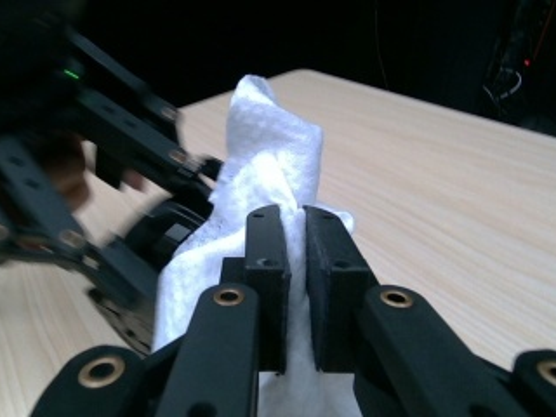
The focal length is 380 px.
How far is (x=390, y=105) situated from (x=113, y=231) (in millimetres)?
397

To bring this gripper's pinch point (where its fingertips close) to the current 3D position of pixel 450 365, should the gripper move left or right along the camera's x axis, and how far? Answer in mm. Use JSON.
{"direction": "right", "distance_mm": 23}

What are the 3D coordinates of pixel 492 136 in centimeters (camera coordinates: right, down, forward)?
(24.3, -8.2, 44.6)

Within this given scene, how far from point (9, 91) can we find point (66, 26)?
3.3cm

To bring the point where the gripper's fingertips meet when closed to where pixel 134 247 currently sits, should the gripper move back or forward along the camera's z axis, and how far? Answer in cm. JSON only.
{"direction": "forward", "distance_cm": 2.4}

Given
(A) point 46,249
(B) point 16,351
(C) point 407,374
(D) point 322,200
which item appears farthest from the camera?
(D) point 322,200

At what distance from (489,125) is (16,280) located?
517 mm

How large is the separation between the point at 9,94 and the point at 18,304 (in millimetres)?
197

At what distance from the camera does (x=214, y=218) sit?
120mm

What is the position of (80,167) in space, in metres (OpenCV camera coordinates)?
(-0.098, -0.020, 0.181)

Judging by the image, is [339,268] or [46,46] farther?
[46,46]

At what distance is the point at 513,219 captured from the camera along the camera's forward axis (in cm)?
32.8

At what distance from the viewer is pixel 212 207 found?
0.148 metres

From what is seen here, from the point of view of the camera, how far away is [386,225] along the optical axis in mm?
326

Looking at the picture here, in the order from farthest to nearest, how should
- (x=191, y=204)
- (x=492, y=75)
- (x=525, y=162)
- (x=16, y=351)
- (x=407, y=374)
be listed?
(x=492, y=75)
(x=525, y=162)
(x=16, y=351)
(x=191, y=204)
(x=407, y=374)

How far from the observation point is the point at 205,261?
0.315 ft

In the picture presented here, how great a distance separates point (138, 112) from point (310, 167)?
0.287 feet

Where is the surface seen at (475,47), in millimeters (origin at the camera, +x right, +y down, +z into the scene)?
(759, -622, 1509)

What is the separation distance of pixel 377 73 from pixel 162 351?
149.6 centimetres

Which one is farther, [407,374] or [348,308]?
[348,308]

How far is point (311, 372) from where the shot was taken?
0.082 meters

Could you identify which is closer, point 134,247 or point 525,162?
point 134,247

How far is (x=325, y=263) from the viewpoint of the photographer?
7.6 centimetres

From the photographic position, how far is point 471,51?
1.514 m

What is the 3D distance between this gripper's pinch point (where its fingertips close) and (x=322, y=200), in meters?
0.246

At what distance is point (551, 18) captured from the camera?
59.16 inches

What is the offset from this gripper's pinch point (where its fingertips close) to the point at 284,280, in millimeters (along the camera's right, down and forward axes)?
(0, 7, -40)
